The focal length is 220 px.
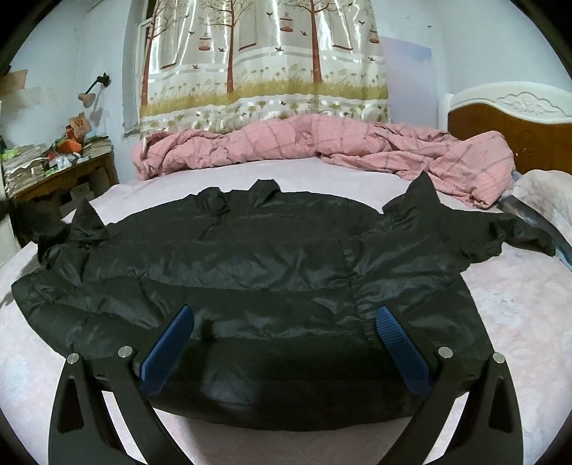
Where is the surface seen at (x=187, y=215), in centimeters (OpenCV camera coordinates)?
(-18.1, -4.6, 37.7)

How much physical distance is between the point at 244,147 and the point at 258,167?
0.577ft

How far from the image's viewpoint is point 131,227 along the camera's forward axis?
1.153ft

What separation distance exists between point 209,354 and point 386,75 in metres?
1.510

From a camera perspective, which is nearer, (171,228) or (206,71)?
(171,228)

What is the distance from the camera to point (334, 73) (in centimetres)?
94.3

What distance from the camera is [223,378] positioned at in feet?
0.340

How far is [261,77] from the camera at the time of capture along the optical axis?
0.924 meters

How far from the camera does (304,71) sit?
0.931 metres

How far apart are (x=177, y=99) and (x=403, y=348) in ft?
4.749

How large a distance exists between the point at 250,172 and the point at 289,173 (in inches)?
6.11

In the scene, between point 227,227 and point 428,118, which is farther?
point 428,118

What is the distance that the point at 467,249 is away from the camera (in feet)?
0.720

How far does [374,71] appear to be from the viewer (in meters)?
0.916

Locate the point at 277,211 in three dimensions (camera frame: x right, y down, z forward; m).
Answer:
(-0.013, -0.049, 0.368)

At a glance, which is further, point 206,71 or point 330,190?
point 206,71

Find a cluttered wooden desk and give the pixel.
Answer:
[60,175]

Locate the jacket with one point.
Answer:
[250,258]

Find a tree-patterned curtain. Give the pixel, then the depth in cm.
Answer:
(264, 64), 88.4 cm

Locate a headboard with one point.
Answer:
(511, 122)

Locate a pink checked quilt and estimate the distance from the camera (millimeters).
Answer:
(321, 147), 859 millimeters

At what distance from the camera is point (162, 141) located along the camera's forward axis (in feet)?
2.935
